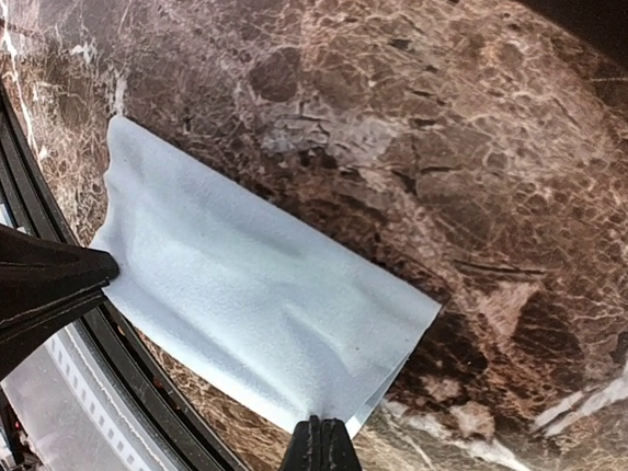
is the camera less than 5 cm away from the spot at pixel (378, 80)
No.
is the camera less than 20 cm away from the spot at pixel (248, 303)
Yes.
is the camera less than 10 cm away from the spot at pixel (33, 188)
No.
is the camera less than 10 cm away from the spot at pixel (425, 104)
Yes.
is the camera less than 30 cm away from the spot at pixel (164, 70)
Yes.
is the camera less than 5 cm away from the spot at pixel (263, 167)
No.
